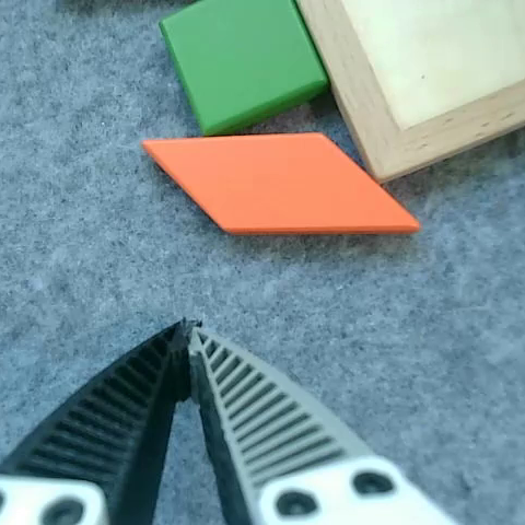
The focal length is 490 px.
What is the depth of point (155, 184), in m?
0.142
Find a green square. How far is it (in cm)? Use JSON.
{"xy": [242, 60], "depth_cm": 12.8}
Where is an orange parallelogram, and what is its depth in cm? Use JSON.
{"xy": [283, 182], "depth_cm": 12.5}
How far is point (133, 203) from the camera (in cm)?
14.3
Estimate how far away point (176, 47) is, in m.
0.132
